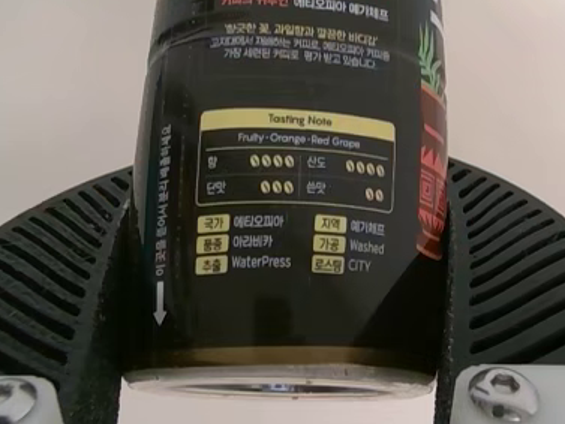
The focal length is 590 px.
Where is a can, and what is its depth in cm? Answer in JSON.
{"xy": [288, 207], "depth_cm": 8.9}
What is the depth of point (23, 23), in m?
0.26
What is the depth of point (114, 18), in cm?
26.3
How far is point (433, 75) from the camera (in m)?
0.10
